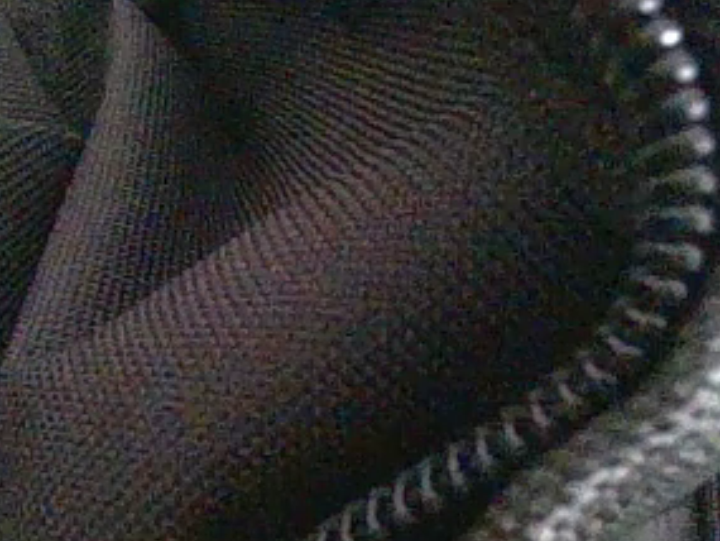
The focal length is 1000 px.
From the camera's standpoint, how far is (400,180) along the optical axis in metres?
0.08

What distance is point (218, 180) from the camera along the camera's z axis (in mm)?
113

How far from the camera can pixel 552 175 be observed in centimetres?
6.6

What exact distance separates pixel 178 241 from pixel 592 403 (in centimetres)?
6.3

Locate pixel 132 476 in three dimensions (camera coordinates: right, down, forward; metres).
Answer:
(-0.020, 0.018, 0.085)

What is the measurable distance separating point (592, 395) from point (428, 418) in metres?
0.02

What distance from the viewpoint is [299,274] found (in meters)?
0.08

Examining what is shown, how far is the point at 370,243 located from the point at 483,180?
0.01 metres

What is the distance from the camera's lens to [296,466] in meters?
0.08

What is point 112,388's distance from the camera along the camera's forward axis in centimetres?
8.8

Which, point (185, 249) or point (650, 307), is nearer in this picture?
point (650, 307)

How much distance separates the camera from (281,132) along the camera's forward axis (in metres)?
0.10

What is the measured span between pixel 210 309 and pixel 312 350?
0.01 m

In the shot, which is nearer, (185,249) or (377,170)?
(377,170)

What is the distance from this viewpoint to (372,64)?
0.09m

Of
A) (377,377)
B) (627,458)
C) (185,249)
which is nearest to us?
(627,458)

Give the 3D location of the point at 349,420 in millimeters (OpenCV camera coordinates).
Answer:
(-1, 12, 76)

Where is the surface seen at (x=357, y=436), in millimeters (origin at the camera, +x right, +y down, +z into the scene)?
(0, 13, 76)

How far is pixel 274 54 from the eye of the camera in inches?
4.06

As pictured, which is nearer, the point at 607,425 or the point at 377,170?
the point at 607,425

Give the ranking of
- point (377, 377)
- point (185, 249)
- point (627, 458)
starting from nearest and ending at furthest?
1. point (627, 458)
2. point (377, 377)
3. point (185, 249)

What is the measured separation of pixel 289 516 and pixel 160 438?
0.044 ft

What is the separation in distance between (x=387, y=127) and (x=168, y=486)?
3.5 cm
